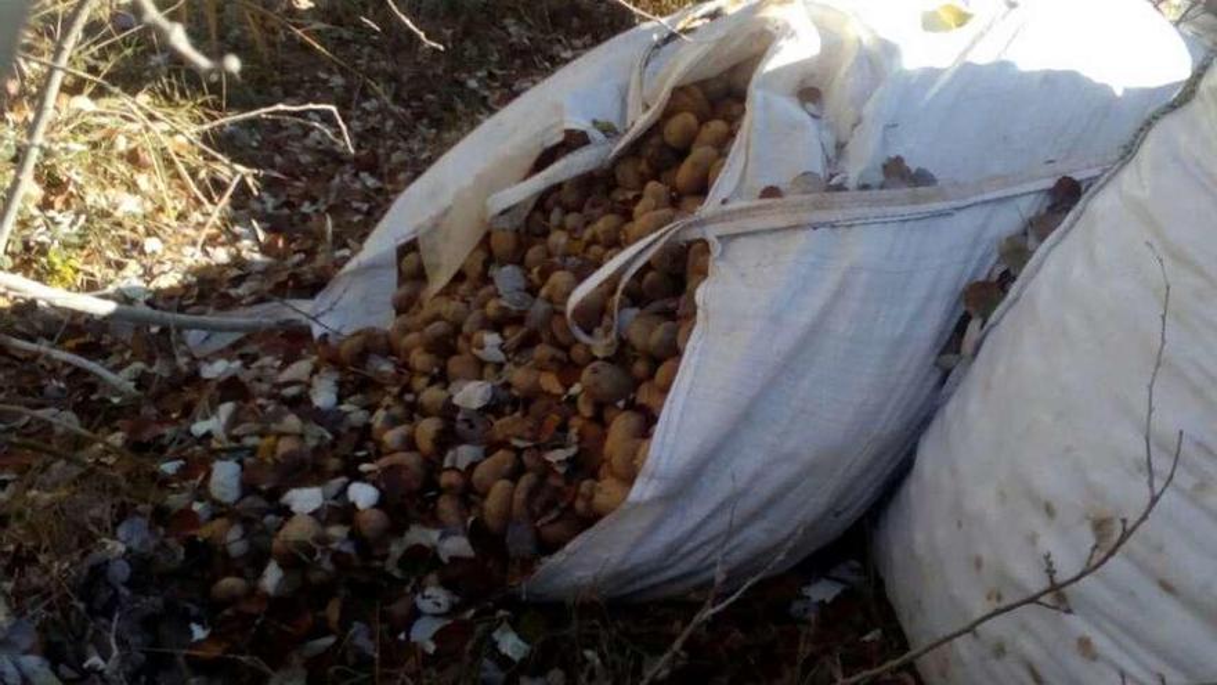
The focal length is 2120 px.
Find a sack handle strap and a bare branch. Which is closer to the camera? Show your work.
Sack handle strap: at (815, 219), depth: about 340.5 cm
Bare branch: at (286, 110), depth: about 424.9 cm
Depths: 340.5 < 424.9
Closer to the camera: sack handle strap
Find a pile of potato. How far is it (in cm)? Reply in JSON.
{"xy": [523, 353], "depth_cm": 381.2}
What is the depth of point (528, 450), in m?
3.605
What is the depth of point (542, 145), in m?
4.104
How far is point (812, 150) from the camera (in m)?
3.606
